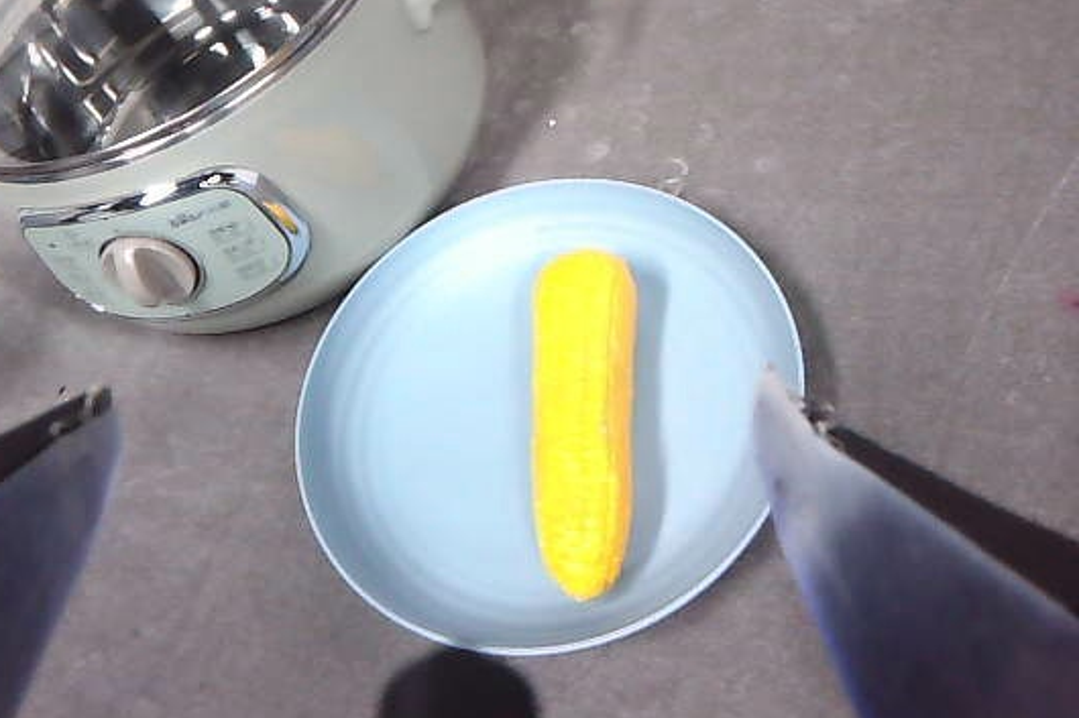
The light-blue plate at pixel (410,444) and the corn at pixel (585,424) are 9.0 centimeters apart.
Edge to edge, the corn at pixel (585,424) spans 3.6 centimeters.
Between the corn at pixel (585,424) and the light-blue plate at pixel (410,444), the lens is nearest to the corn.
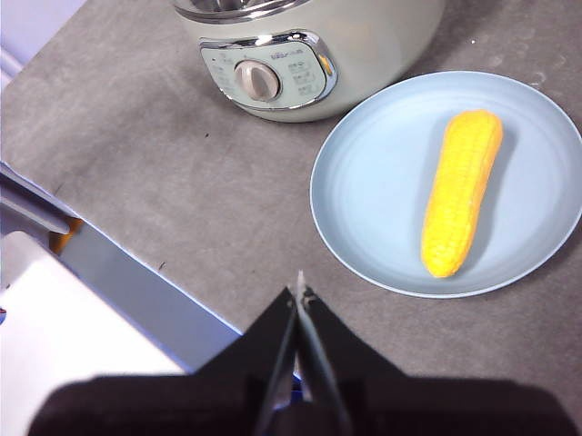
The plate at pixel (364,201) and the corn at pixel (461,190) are 8.6 centimeters apart.
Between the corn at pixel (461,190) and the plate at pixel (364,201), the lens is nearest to the corn.
